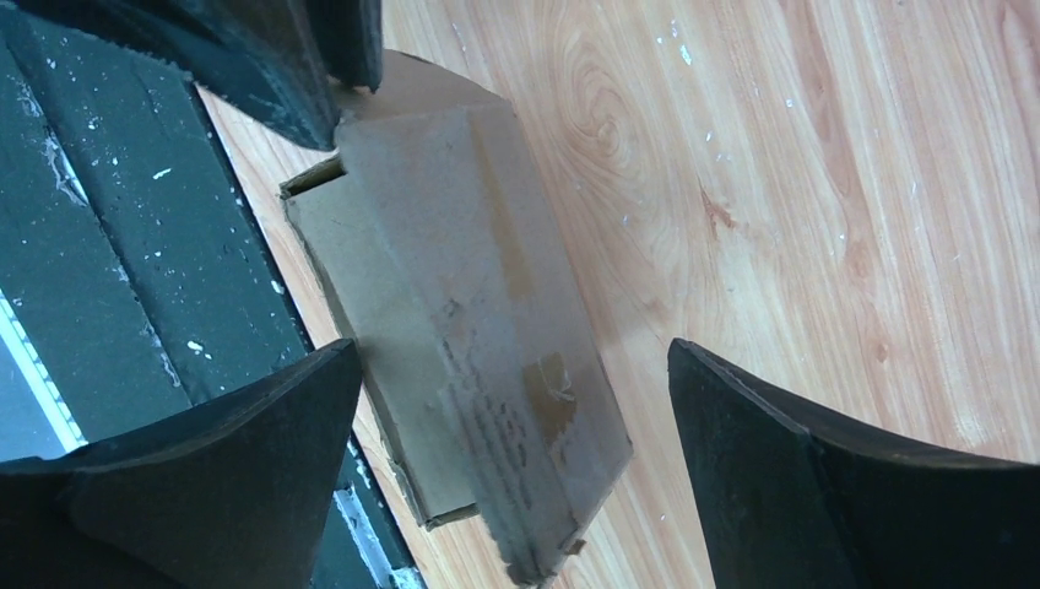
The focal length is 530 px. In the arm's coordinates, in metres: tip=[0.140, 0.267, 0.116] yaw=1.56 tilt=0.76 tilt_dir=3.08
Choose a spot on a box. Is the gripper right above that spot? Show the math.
Box: at (423, 223)
Where the gripper would land: (493, 355)
Gap right in the image ≈ -0.014 m
Gap up in the image ≈ 0.037 m
Image right, in the arm's axes = (cos(yaw), sin(yaw)) = (cos(1.56), sin(1.56)) = (0.011, 1.000)
Image up, in the arm's axes = (-sin(yaw), cos(yaw)) = (-1.000, 0.011)
Move = gap right × image right + gap up × image up = -0.014 × (0.011, 1.000) + 0.037 × (-1.000, 0.011) = (-0.037, -0.014) m
New position = tip + move = (0.140, 0.267) + (-0.037, -0.014) = (0.103, 0.253) m
Length of the move = √((-0.037)² + (-0.014)²) = 0.040 m
Lined up (within 0.02 m)? 0.040 ≥ 0.02, so no
